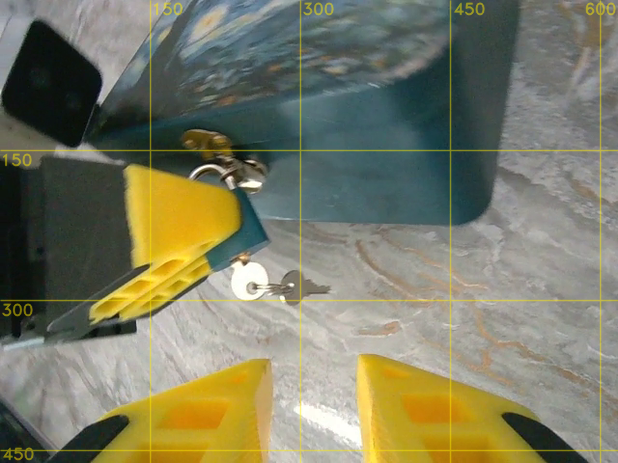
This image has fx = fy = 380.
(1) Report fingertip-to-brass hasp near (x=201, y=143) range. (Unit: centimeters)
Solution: about 9.0cm
